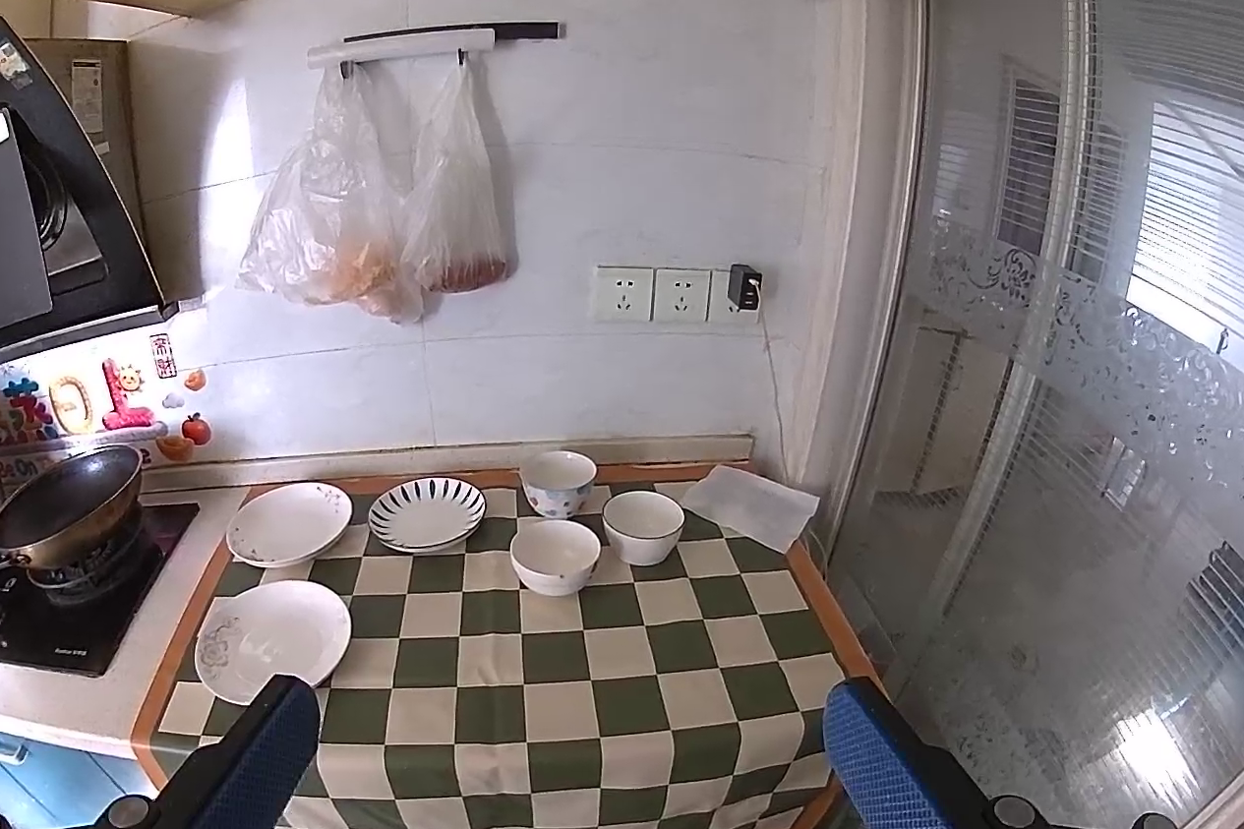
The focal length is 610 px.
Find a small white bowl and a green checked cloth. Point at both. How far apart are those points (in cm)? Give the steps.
Small white bowl: at (551, 555), depth ≈ 87.4 cm
Green checked cloth: at (632, 724), depth ≈ 64.8 cm
Difference in the image plane ≈ 19.8 cm
Depth difference = 87.4 - 64.8 = 22.6 cm
Straight-line distance = sqrt(difference in the image plane^2 + depth difference^2) = sqrt(19.8^2 + 22.6^2) = 30.0 cm
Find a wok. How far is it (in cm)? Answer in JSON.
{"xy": [70, 506], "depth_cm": 81.6}
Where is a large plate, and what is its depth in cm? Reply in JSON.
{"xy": [288, 626], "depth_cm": 74.9}
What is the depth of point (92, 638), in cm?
68.3
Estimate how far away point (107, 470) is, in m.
0.848
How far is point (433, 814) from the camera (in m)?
0.640
